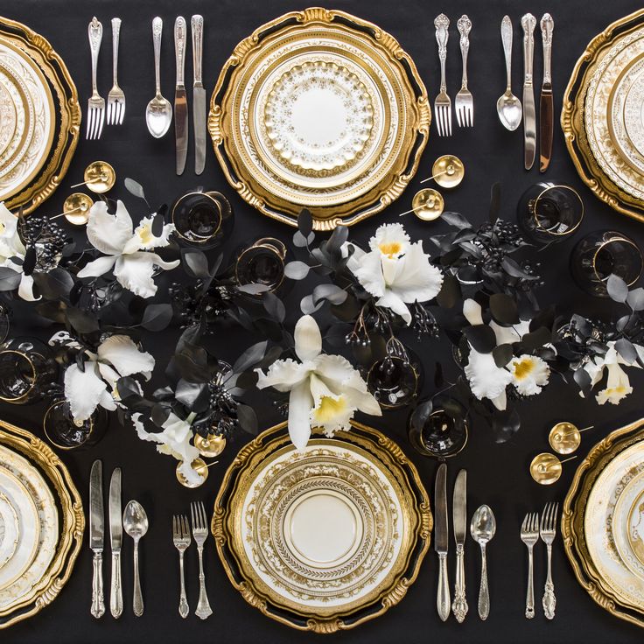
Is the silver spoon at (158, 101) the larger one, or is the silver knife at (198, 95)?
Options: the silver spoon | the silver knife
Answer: the silver knife
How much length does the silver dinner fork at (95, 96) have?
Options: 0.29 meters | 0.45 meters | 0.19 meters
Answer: 0.19 meters
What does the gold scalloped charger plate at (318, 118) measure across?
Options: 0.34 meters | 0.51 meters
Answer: 0.34 meters
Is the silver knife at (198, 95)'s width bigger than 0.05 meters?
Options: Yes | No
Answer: No
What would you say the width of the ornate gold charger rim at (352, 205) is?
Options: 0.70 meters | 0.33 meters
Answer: 0.33 meters
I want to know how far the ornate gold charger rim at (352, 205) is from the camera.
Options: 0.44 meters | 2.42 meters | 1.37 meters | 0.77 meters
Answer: 1.37 meters
